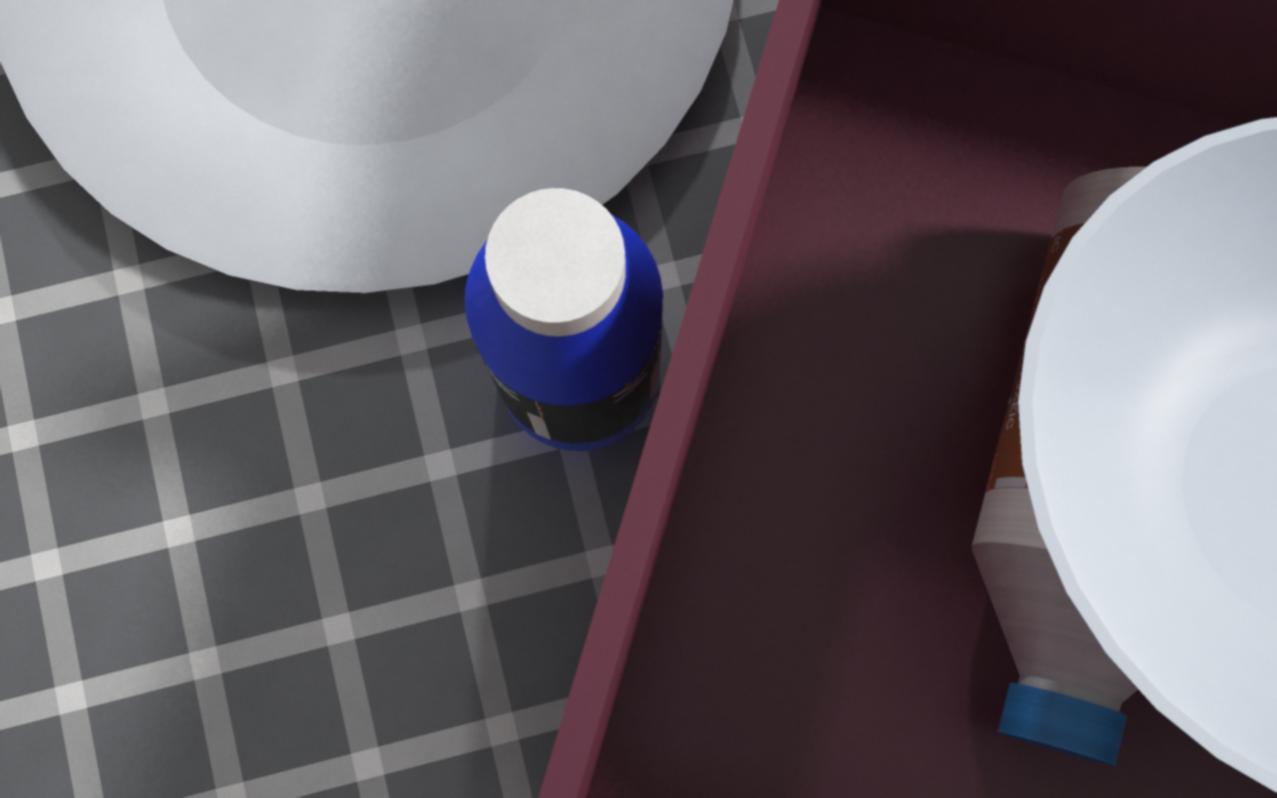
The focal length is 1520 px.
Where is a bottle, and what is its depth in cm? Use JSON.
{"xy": [568, 319], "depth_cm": 32.5}
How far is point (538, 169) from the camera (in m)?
0.448
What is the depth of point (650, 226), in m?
0.457
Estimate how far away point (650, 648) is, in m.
0.430
